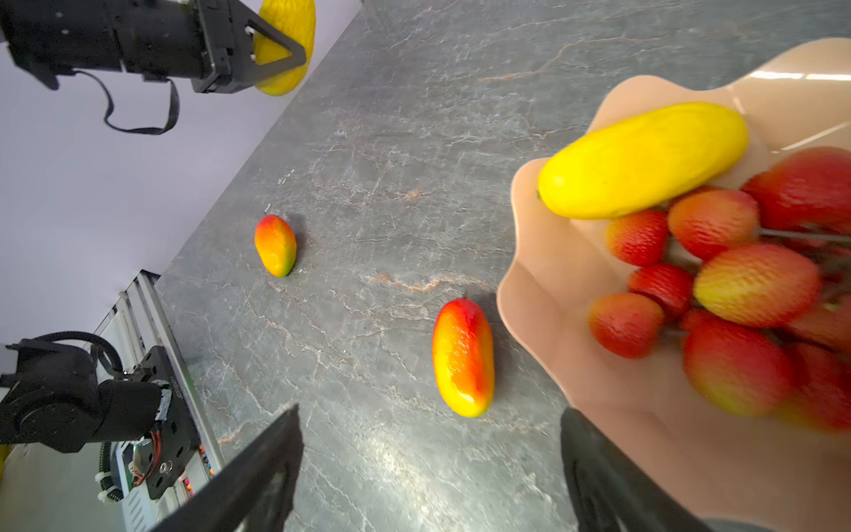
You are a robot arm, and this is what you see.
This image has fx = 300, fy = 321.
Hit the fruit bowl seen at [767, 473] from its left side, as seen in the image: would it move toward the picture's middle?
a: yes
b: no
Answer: b
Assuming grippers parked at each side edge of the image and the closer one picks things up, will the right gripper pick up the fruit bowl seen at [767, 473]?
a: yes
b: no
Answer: a
